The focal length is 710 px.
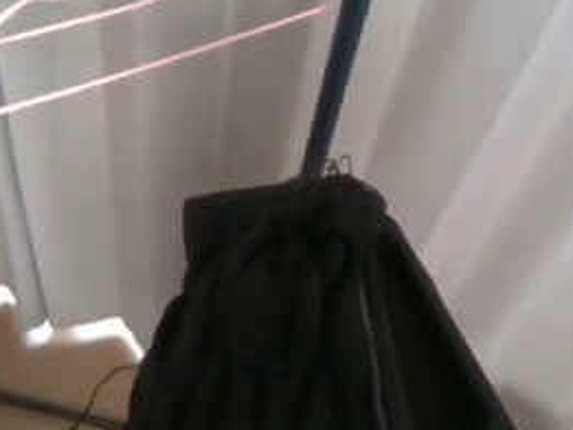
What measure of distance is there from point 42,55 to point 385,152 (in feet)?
1.56

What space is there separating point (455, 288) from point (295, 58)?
48.7 centimetres

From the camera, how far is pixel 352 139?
39.36 inches

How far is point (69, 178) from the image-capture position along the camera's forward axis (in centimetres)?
111.2

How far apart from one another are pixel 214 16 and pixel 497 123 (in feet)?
1.20

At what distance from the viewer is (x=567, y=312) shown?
3.708 feet

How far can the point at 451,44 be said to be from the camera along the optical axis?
0.83 metres

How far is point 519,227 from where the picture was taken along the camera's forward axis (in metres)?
1.02

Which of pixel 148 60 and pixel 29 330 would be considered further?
pixel 29 330

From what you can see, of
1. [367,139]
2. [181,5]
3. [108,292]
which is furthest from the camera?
[108,292]

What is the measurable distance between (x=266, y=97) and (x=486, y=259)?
42.0 cm

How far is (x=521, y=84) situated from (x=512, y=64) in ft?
0.10

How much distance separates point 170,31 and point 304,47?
0.535ft

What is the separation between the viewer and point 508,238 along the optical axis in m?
1.04

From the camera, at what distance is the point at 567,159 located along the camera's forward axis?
90.9 centimetres

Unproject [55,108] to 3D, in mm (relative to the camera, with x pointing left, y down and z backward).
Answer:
(322, -148, -1000)

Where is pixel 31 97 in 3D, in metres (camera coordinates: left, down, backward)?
(0.347, -0.159, -0.975)

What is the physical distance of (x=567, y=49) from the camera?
31.28 inches

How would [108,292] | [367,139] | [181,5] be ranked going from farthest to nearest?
1. [108,292]
2. [367,139]
3. [181,5]

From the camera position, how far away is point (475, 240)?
105.9 cm

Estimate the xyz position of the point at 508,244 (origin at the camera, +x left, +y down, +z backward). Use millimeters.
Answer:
(-323, 44, -1051)

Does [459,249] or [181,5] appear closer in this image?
[181,5]

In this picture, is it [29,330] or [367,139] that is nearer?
[367,139]
